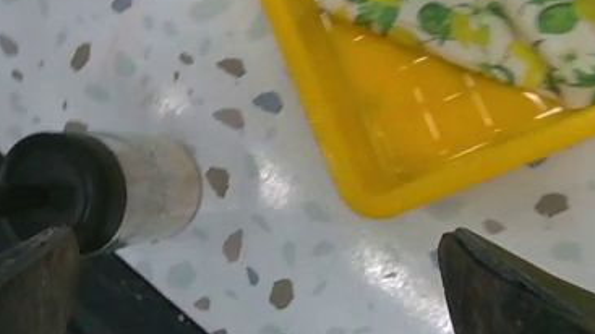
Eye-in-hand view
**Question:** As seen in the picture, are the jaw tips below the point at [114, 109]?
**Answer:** Yes

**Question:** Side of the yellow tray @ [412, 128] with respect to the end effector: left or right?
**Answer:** Right

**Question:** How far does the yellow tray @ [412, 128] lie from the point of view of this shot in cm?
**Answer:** 34.7 centimetres

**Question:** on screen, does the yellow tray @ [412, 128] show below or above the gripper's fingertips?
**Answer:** Above

